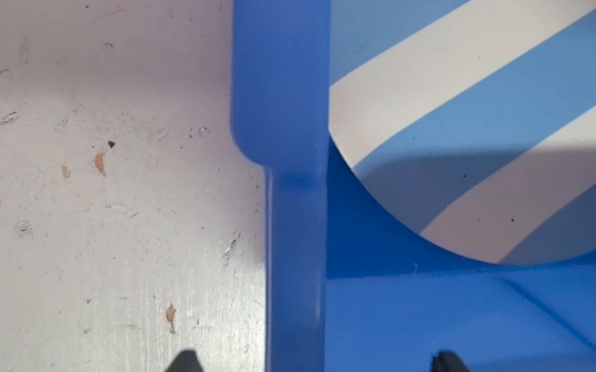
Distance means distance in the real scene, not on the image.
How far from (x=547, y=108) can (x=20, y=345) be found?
22.3 centimetres

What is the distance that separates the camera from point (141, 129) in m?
0.186

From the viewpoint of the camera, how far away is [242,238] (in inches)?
7.95

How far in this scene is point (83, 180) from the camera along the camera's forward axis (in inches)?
7.38

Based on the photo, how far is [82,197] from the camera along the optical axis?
0.619ft

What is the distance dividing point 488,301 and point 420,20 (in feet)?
0.338

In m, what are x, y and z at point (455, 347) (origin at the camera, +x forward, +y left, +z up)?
(0.163, -0.051, -0.046)

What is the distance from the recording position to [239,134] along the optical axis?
0.099m

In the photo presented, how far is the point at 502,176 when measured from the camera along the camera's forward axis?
0.197 meters

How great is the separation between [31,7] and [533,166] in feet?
0.662

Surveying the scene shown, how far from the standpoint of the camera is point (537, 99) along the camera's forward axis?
0.193 m

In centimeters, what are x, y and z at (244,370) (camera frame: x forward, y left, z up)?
(21.4, 2.1, -6.9)

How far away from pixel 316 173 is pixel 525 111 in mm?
131

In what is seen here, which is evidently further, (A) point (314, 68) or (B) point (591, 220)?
(B) point (591, 220)

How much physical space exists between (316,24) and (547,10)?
13.7 centimetres

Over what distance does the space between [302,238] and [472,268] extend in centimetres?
13.0

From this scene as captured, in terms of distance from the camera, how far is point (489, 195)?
0.197 m

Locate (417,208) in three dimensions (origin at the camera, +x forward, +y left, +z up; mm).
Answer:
(191, -47, -7)

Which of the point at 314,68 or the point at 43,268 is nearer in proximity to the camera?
the point at 314,68

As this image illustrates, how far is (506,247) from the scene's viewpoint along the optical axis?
0.200 meters
